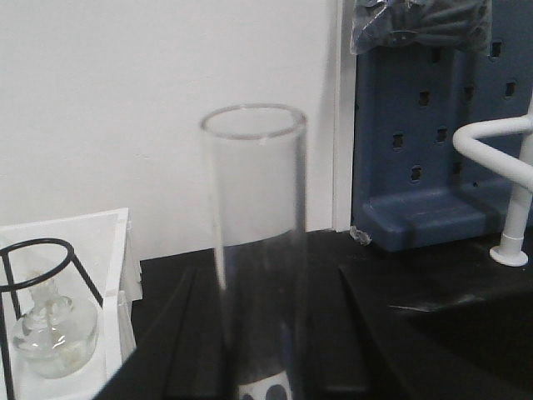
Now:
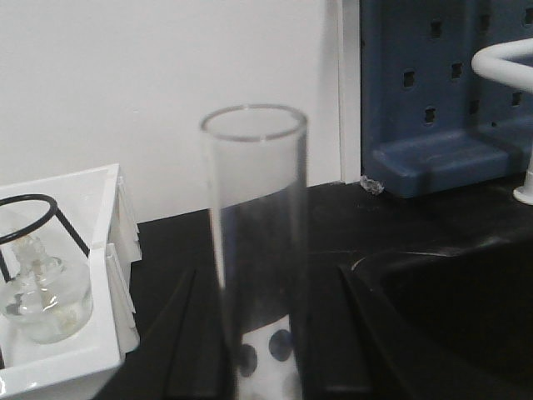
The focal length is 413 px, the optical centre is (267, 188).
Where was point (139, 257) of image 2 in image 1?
[140, 297]
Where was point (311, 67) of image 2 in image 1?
[310, 126]
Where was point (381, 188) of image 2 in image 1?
[368, 240]
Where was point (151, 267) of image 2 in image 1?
[151, 307]
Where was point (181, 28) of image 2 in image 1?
[194, 87]
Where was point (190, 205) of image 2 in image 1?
[189, 245]
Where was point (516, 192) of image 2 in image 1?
[492, 251]
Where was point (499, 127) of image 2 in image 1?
[480, 187]
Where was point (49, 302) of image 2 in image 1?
[57, 341]
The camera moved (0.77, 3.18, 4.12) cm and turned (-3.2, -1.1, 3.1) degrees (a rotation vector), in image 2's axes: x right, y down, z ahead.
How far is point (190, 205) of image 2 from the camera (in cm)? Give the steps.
Same point in image 1: (189, 245)
Lens distortion: small
Corrected for the turn = (189, 245) rotated by (3.2, 1.1, -3.1) degrees = (200, 225)
Shift in y = 225 - 205 = 20 px
Pixels from centre = 225 - 188 = 37 px
Depth = (focal length · move down - pixels from centre · move ahead) / shift = (413 · 3.18 - 37 · 4.12) / 20 = (1313.34 - 152.44) / 20 = 1160.9 / 20 = 58.0 cm
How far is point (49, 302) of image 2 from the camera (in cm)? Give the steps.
Same point in image 1: (57, 341)
Lens distortion: small
Corrected for the turn = (57, 341) rotated by (3.2, 1.1, -3.1) degrees = (79, 325)
Shift in x = 79 - 49 = 30 px
Pixels from centre = 79 - 267 = -188 px
Depth = (focal length · move right - pixels from centre · move ahead) / shift = (413 · 0.77 - (-188) · 4.12) / 30 = (318.01 - (-774.56)) / 30 = 1092.57 / 30 = 36.4 cm
